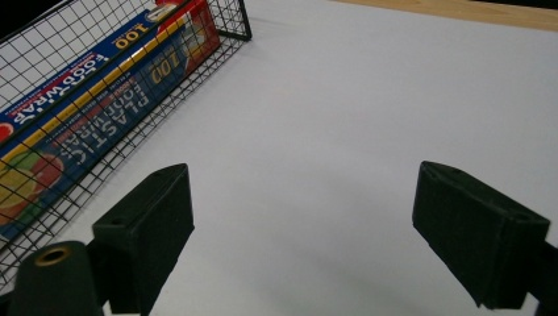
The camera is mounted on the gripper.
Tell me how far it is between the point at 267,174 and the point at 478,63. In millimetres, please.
219 millimetres.
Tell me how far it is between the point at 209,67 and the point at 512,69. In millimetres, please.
291 millimetres.
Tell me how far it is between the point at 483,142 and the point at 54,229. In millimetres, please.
341 millimetres.
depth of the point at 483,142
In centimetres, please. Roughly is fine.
21 centimetres.
